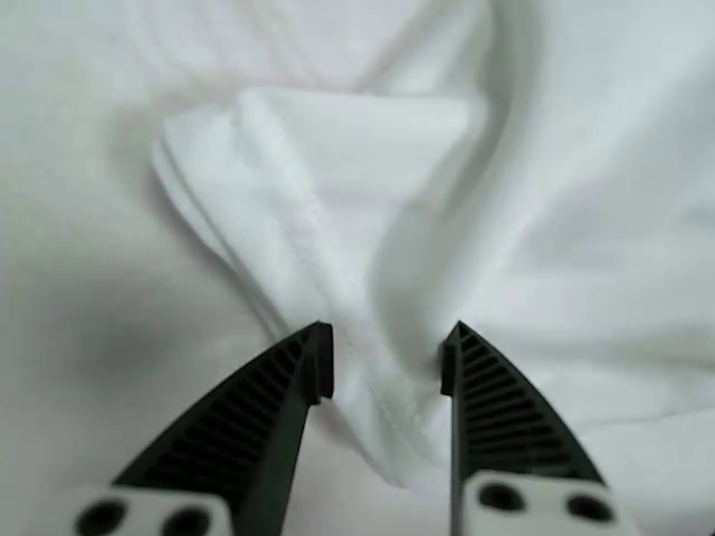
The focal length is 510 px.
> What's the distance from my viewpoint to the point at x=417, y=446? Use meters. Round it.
0.16
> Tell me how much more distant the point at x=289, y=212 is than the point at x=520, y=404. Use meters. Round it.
0.03
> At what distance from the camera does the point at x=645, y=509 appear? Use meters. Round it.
0.19
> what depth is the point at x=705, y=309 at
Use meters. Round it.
0.15
